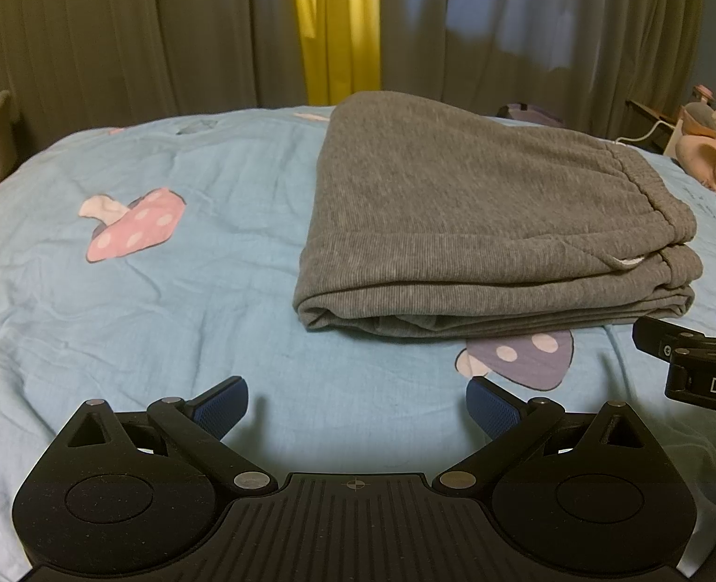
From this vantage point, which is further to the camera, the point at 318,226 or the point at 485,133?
the point at 485,133

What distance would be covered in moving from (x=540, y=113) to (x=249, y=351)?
1363 millimetres

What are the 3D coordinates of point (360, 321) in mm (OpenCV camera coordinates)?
(1, 17, 201)

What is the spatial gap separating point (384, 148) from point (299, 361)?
0.168 metres

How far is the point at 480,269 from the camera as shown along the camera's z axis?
18.3 cm

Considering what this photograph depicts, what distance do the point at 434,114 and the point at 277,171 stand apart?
0.522 ft

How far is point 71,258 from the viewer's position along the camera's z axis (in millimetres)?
243

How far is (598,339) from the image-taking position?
21.3cm

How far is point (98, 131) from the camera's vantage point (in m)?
0.489

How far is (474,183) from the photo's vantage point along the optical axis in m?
0.244

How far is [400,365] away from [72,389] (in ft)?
0.698

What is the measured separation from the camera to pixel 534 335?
21.8cm

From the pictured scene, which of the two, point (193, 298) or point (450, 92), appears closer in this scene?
point (193, 298)

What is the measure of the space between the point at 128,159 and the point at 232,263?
0.955 ft

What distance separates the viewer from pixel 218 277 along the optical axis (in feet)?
0.753

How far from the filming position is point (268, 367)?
19.2cm

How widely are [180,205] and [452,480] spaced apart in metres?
0.310

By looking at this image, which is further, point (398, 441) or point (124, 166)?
point (124, 166)

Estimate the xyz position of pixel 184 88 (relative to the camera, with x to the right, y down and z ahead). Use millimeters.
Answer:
(-568, -673, 908)

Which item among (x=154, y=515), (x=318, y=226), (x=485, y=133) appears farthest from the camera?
(x=485, y=133)

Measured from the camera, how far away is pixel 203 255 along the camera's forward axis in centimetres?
24.3

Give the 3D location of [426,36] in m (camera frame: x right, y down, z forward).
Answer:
(0.214, -0.791, 0.862)

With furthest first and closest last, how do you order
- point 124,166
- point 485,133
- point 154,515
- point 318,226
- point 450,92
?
1. point 450,92
2. point 124,166
3. point 485,133
4. point 318,226
5. point 154,515
